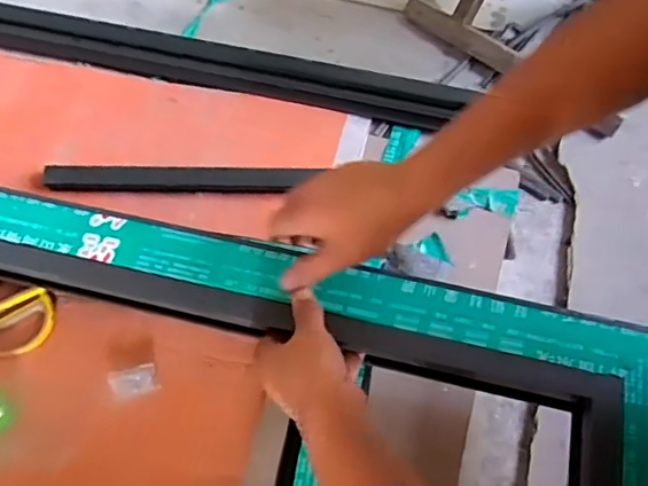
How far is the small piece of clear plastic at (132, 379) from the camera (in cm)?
61.5
